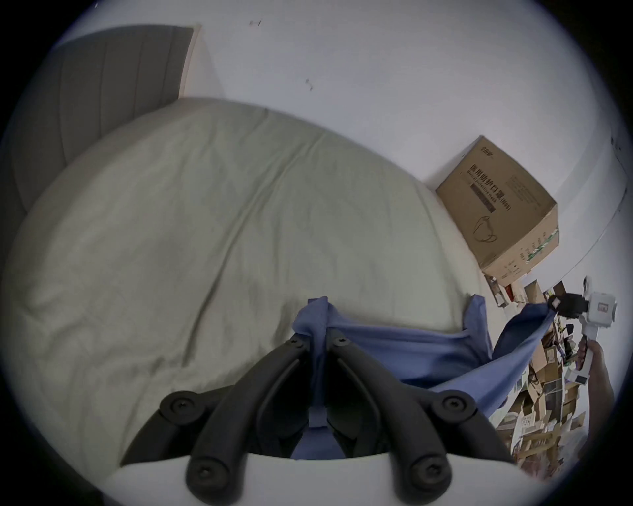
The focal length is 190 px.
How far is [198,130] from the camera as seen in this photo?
1.170ft

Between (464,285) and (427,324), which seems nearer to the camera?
(427,324)

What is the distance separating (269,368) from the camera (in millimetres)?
68

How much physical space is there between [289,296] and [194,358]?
0.426 feet

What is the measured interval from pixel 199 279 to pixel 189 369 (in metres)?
0.099

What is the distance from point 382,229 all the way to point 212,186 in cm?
34.9

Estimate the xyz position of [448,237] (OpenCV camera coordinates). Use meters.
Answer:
(0.496, -0.063, 0.595)

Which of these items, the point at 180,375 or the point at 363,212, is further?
the point at 363,212

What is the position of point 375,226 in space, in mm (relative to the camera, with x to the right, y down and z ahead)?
(128, -60, 390)

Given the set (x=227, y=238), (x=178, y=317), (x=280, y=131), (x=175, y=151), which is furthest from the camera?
(x=280, y=131)

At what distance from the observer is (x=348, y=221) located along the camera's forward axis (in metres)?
0.359

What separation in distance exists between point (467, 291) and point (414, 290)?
0.290 metres

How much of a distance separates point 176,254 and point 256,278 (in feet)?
0.348

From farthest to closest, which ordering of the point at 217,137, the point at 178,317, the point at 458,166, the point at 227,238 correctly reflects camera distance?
the point at 458,166 → the point at 217,137 → the point at 227,238 → the point at 178,317

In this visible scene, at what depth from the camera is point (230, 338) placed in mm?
166

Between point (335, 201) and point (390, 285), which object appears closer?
point (390, 285)

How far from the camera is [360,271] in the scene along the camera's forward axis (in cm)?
29.4

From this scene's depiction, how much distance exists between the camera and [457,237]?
674mm

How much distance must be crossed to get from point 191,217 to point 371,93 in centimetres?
86.8

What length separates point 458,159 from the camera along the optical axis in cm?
80.8

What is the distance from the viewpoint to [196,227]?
0.218m

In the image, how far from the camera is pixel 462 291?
42.0 centimetres

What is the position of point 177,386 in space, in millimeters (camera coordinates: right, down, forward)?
(-132, 125, 114)
